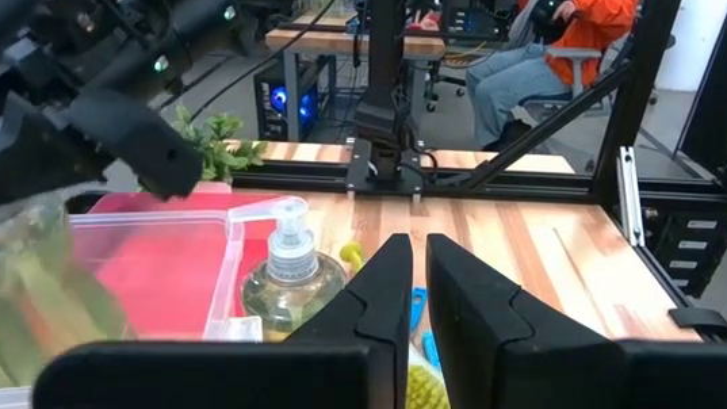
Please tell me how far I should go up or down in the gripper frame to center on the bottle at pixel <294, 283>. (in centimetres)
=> down by 7.5 centimetres
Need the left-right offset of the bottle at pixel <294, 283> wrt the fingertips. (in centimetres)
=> left by 5.6 centimetres
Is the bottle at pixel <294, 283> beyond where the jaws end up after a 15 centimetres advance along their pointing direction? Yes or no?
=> no
